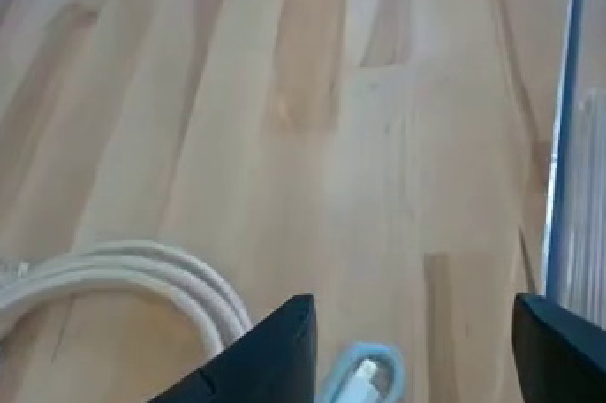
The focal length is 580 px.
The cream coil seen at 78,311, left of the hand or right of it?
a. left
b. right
a
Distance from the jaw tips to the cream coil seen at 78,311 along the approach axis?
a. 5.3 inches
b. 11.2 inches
a
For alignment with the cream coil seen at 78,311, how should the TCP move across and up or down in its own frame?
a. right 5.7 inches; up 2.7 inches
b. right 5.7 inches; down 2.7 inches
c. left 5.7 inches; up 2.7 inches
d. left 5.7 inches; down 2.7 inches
d
